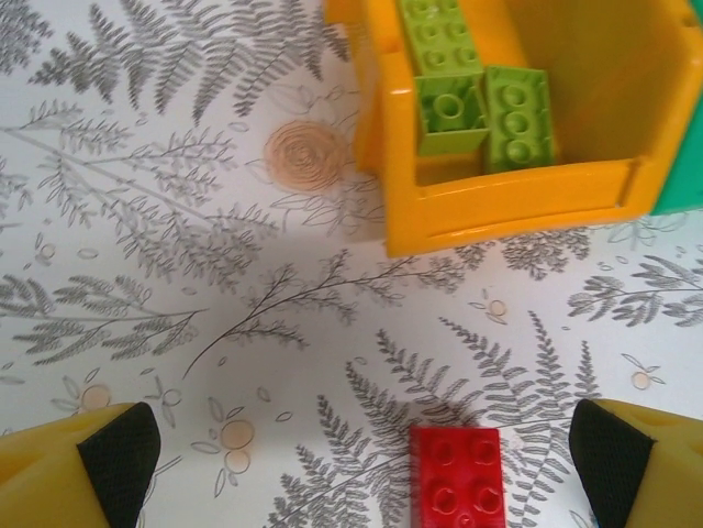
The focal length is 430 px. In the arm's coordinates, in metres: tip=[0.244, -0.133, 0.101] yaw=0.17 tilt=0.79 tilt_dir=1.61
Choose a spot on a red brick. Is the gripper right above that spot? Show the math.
Red brick: at (455, 484)
Spot straight below the gripper: (334, 415)
Offset right in the picture: about 0.044 m
Offset up in the picture: about -0.024 m
Picture right, in the arm's axes = (cos(yaw), sin(yaw)) = (cos(0.17), sin(0.17)) = (0.986, 0.169)
Picture up, in the arm's axes = (-sin(yaw), cos(yaw)) = (-0.169, 0.986)
Move = offset right * picture right + offset up * picture up = 0.044 * (0.986, 0.169) + (-0.024) * (-0.169, 0.986) = (0.047, -0.016) m
New position = tip + move = (0.244, -0.133) + (0.047, -0.016) = (0.291, -0.149) m
Distance to move = sqrt(0.047^2 + (-0.016)^2) = 0.050 m
Lined up (within 0.02 m)? 0.050 >= 0.02, so no
